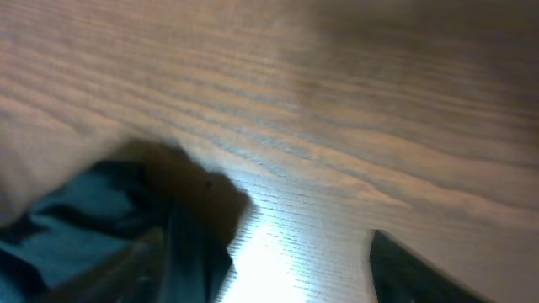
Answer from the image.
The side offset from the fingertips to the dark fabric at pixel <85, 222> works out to 4.8 in to the left.
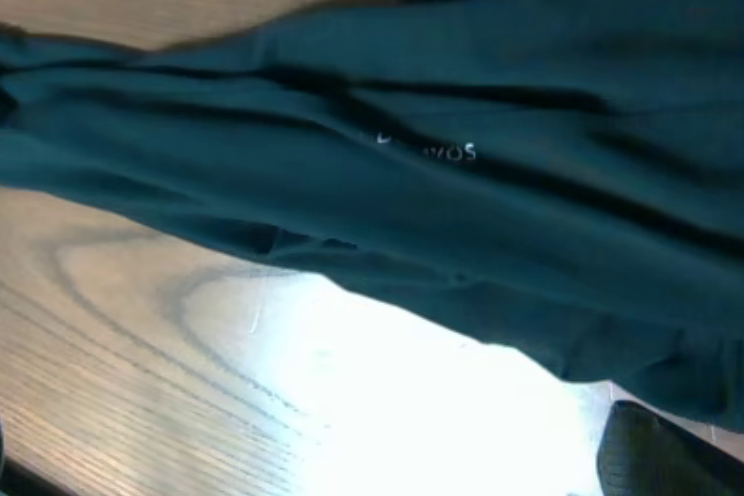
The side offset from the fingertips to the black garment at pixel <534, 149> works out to 3.5 in to the right.
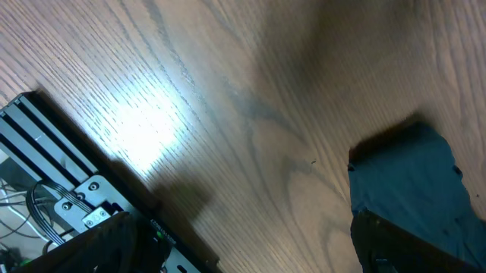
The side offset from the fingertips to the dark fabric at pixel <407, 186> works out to 7.9 in to the right.
